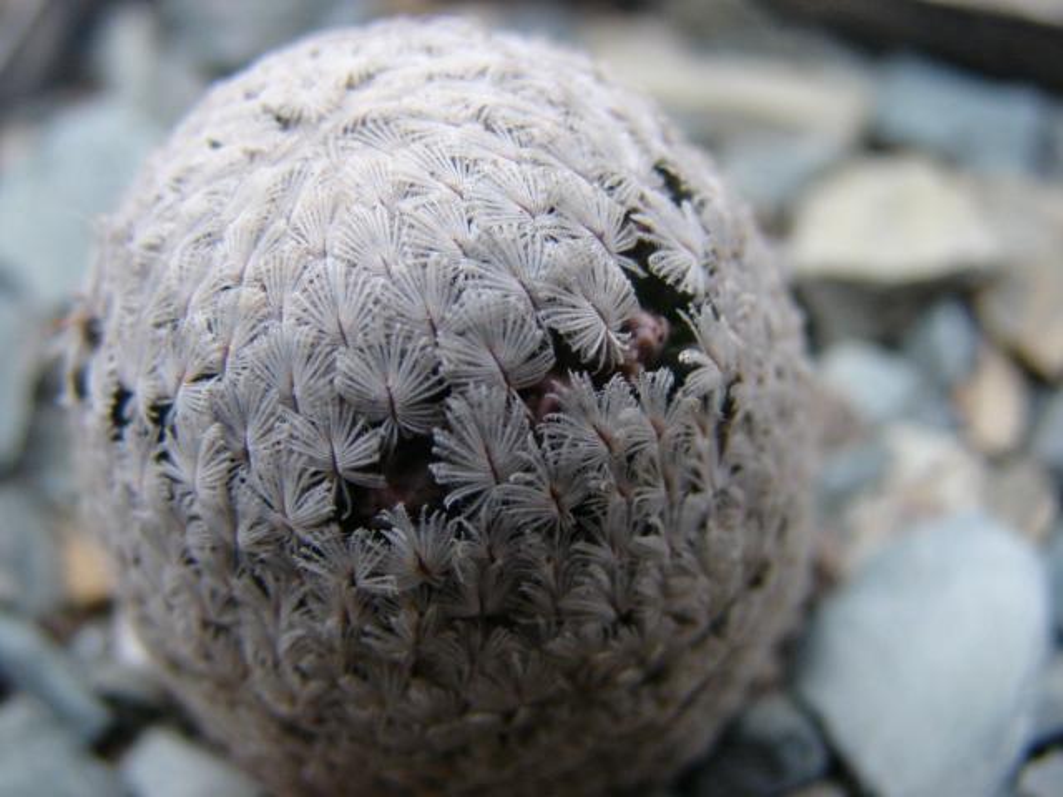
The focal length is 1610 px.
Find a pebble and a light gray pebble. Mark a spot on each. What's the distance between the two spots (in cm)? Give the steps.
Pebble: at (734, 87), depth ≈ 10.3 cm
Light gray pebble: at (962, 117), depth ≈ 9.9 cm
Offset in the image plane ≈ 1.4 cm
Depth offset = 10.3 - 9.9 = 0.4 cm
Total distance = √(offset in the image plane² + depth offset²) = √(1.4² + 0.4²) = 1.5 cm
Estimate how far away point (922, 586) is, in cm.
7.8
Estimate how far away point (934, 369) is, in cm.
8.9
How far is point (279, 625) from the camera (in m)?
0.063
